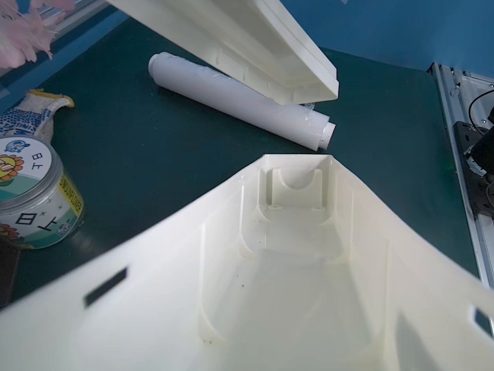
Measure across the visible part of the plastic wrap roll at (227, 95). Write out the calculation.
Actual size ≈ 31.4 cm
Opposite edges: (148, 63), (330, 137)
Size in the image = √((330 - 148)² + (137 - 63)²) = 196 px
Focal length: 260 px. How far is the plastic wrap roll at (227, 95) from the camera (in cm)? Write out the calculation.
Distance = focal length × actual size / size in the image = 260 × 31.4 / 196 = 41.7 cm
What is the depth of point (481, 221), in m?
0.385
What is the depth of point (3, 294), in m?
0.257
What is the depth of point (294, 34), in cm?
22.5
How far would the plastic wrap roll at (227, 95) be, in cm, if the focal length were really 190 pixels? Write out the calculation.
Distance = focal length × actual size / size in the image = 190 × 31.4 / 196 = 30.4 cm
